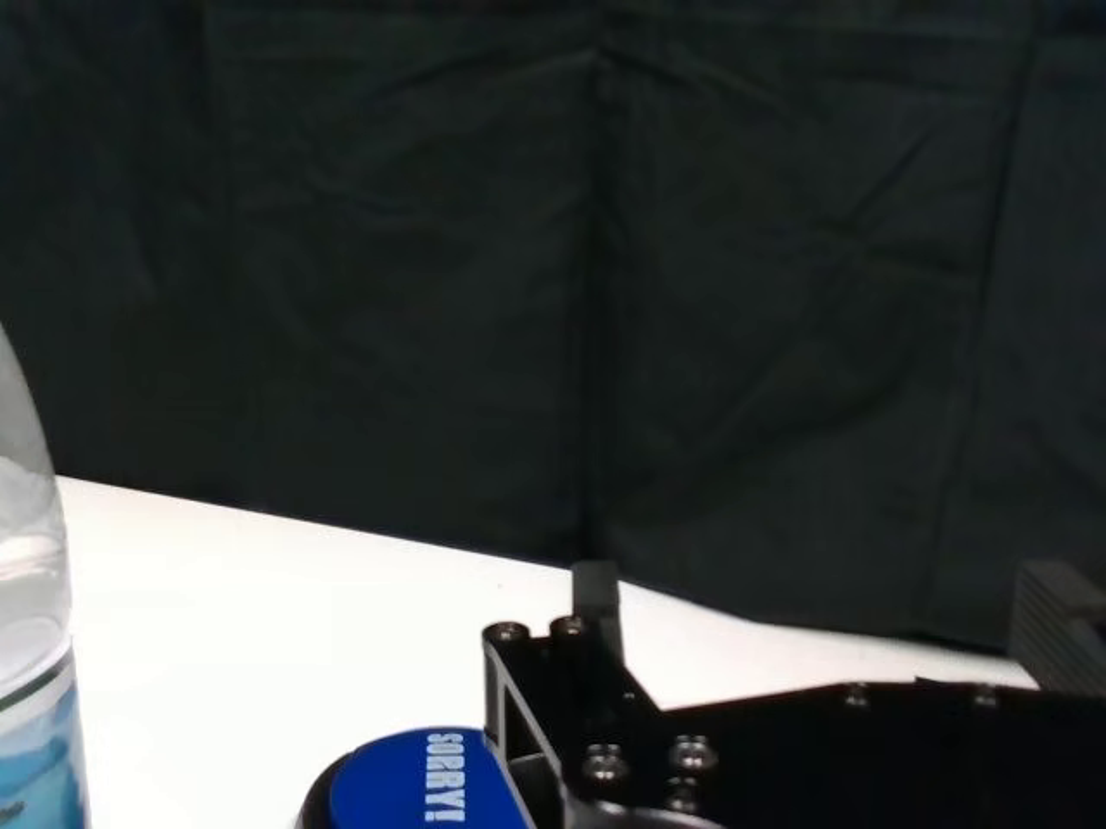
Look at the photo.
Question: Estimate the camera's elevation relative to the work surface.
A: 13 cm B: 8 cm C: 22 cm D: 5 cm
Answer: C: 22 cm

